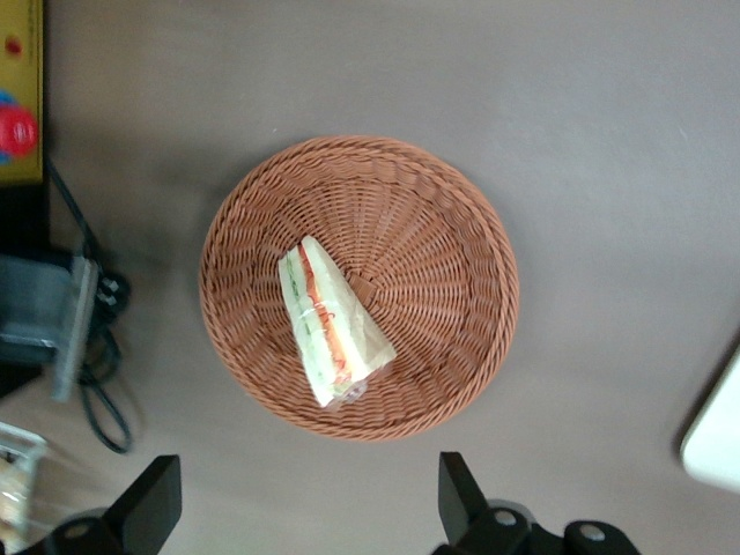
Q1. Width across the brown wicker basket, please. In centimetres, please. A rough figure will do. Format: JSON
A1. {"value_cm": 29}

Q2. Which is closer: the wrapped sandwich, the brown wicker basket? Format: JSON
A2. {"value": "wrapped sandwich"}

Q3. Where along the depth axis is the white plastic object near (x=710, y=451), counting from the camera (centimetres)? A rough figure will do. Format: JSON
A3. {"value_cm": 47}

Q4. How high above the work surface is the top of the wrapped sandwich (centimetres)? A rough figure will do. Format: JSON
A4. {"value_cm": 11}

